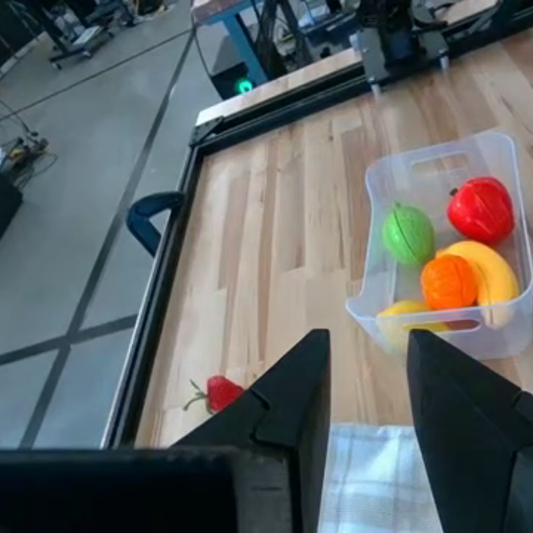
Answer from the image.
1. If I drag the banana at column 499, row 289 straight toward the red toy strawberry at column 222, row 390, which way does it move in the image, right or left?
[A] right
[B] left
[B]
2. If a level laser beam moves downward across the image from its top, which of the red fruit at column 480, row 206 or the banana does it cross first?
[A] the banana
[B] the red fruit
[B]
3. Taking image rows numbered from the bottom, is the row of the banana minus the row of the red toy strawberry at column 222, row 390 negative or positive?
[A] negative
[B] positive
[B]
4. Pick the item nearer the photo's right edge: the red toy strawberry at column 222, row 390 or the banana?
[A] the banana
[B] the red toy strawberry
[A]
